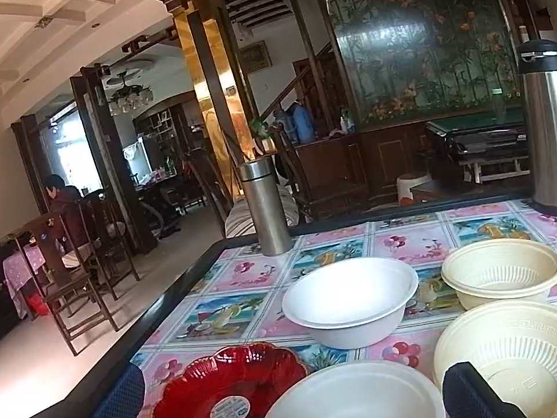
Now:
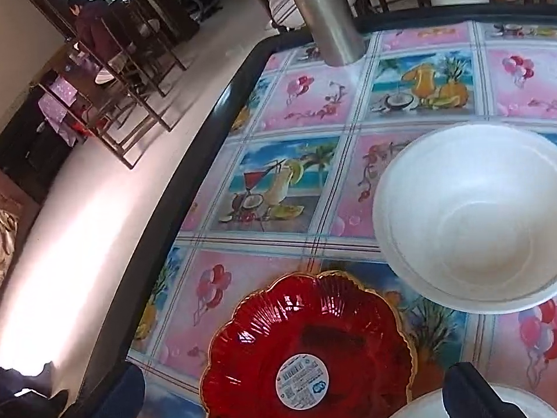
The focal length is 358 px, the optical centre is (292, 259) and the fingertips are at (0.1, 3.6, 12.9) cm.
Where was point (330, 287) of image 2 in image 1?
[254, 352]
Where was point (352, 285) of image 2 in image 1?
[268, 347]
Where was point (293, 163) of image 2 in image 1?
[233, 307]
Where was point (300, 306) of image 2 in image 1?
[233, 360]
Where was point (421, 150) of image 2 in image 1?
[314, 273]
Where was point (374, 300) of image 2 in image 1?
[285, 352]
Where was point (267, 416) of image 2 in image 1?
out of view
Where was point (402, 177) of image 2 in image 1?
[301, 284]
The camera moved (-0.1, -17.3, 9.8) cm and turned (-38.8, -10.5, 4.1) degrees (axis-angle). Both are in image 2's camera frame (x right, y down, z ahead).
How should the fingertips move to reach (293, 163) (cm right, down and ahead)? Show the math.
In image 1: (233, 307)
Lens distortion: small
With the camera's turn undone = (233, 307) rotated by (38.8, 10.5, -4.1) degrees = (292, 46)
Shift in y = 46 - 163 = -117 px
Pixels from centre = 46 - 259 = -213 px
Depth = (focal length · move down - pixels from centre · move ahead) / shift = (358 · (-17.3) - (-213) · 9.8) / (-117) = (-6193.4 - (-2087.4)) / (-117) = -4106 / (-117) = 35.1 cm
Right of the camera ≈ 0.1 cm
Down from the camera ≈ -9.6 cm
Offset = (right, down, depth) - fingertips = (0.1, -9.6, 35.1) - (0.1, 3.6, 12.9) = (0.0, -13.2, 22.2) cm
Between the fingers? no
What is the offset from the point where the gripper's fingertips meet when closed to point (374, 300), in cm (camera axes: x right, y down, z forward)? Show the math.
In image 1: (285, 352)
Lens distortion: small
With the camera's turn undone = (285, 352) rotated by (38.8, 10.5, -4.1) degrees = (353, 94)
Shift in y = 94 - 300 = -206 px
Pixels from centre = 94 - 259 = -165 px
Depth = (focal length · move down - pixels from centre · move ahead) / shift = (358 · (-17.3) - (-165) · 9.8) / (-206) = (-6193.4 - (-1617)) / (-206) = -4576.4 / (-206) = 22.2 cm
Right of the camera = (x - centre x) · depth / focal length = (374 - 292) · 22.2 / 358 = 5.1 cm
Down from the camera = (y - centre y) · depth / focal length = (300 - 259) · 22.2 / 358 = 2.5 cm
Offset = (right, down, depth) - fingertips = (5.1, 2.5, 22.2) - (0.1, 3.6, 12.9) = (5.0, -1.1, 9.3) cm
Between the fingers? no
